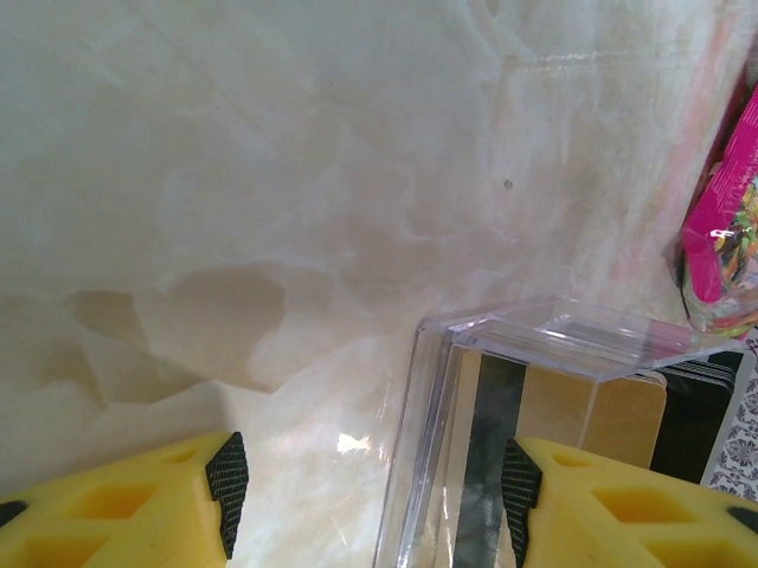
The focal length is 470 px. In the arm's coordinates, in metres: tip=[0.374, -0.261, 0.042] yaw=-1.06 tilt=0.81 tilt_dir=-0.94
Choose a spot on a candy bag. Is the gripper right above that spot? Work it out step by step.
Candy bag: pixel (719, 231)
Where the gripper would land: (296, 405)
Error right in the picture ≈ 0.337 m
Error up in the picture ≈ -0.012 m (as if seen from straight overhead; perspective puts the point's pixel above the landing spot)
Picture right, in the arm's axes = (cos(yaw), sin(yaw)) = (cos(-1.06), sin(-1.06)) = (0.489, -0.872)
Picture up, in the arm's axes = (-sin(yaw), cos(yaw)) = (0.872, 0.489)
Move = error right * picture right + error up * picture up = 0.337 * (0.489, -0.872) + (-0.012) * (0.872, 0.489) = (0.154, -0.300) m
Target = tip + move = (0.374, -0.261) + (0.154, -0.300) = (0.528, -0.561) m
Length of the move = sqrt(0.154^2 + (-0.300)^2) = 0.337 m
Lined up (within 0.02 m)? 0.337 >= 0.02, so no
